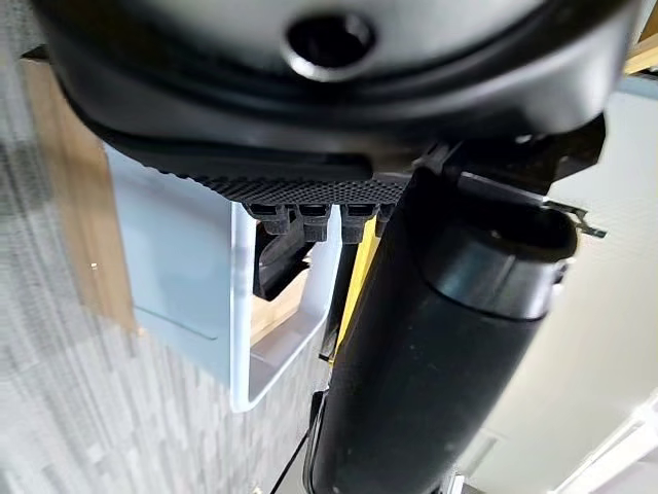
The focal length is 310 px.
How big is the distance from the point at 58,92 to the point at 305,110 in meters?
0.74

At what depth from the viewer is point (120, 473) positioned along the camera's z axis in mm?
1020

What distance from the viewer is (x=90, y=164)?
1.932 feet

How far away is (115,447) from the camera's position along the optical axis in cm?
96.1

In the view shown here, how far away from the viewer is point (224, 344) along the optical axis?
0.58 metres

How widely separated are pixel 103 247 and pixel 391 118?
83.4cm

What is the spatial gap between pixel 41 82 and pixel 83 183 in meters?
0.18

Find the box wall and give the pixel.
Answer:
(176,257)

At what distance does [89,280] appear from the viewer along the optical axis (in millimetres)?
718

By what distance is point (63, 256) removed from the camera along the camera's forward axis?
64.8cm

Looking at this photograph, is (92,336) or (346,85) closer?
(346,85)

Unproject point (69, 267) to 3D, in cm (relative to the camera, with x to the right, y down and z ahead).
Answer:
(-58.6, 1.6, 66.7)

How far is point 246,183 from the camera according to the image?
0.302 feet

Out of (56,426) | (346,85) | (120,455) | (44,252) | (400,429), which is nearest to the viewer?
(346,85)

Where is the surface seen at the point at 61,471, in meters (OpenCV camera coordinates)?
(-0.750, 0.563, 0.813)

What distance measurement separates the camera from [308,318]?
0.87 meters

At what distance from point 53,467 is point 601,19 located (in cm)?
122.2
